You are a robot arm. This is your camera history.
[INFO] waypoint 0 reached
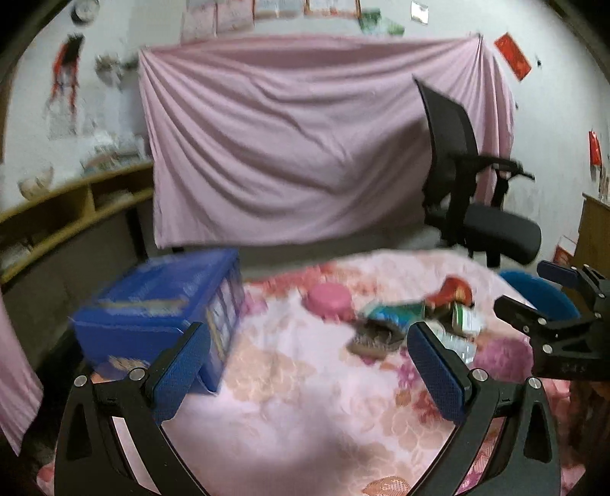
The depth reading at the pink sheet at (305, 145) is ninety-three centimetres.
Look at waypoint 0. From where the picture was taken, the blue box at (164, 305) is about fifteen centimetres away.
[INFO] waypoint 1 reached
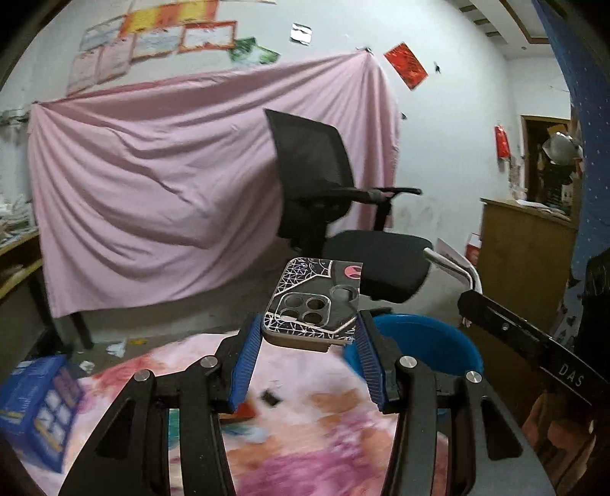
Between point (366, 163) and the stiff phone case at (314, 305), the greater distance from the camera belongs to point (366, 163).
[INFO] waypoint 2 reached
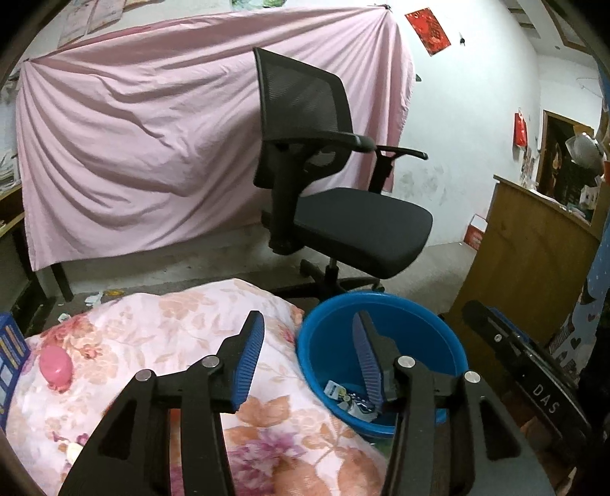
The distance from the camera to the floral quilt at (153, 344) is twenty-two centimetres.
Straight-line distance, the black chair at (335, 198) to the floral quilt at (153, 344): sixty-five centimetres.
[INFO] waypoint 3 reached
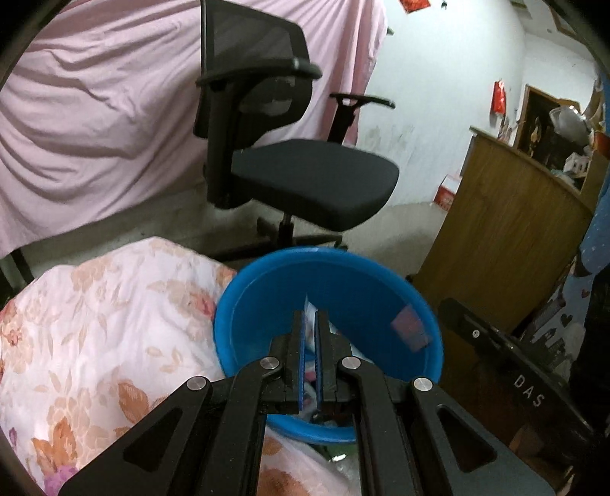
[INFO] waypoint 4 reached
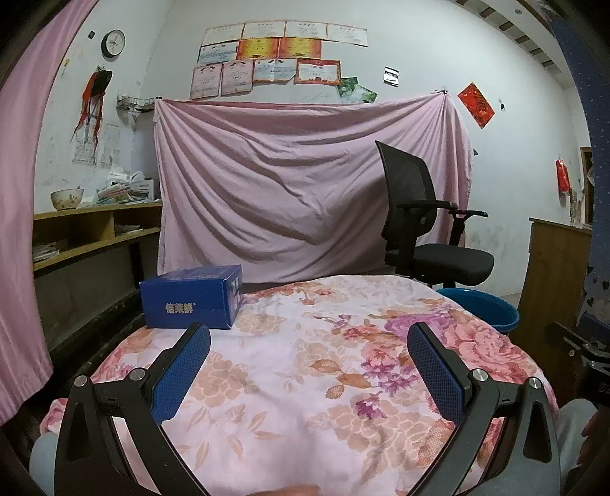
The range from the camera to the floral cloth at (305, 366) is twenty-four centimetres.
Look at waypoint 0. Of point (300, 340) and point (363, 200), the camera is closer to point (300, 340).
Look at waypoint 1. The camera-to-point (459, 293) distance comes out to one hundred forty-four centimetres.
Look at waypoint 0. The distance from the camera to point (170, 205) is ninety-four centimetres.
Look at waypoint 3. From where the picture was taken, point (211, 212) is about one hundred two centimetres away.
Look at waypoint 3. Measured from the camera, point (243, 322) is twenty-seven centimetres away.
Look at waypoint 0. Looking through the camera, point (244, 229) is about one hundred five centimetres away.
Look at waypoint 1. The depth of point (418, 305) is one hundred thirty-two centimetres.
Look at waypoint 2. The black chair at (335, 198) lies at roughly seventy-four centimetres from the camera.
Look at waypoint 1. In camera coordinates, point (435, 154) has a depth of one hundred forty-one centimetres.
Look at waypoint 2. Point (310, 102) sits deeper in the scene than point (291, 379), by forty-three centimetres.
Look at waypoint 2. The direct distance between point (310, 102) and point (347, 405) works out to eighty-six centimetres.
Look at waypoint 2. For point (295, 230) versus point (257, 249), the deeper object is point (257, 249).
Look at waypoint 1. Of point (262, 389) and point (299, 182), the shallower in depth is point (262, 389).
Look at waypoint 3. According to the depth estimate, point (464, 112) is one hundred thirty-six centimetres from the camera.
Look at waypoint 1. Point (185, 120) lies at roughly seventy-seven centimetres from the camera.
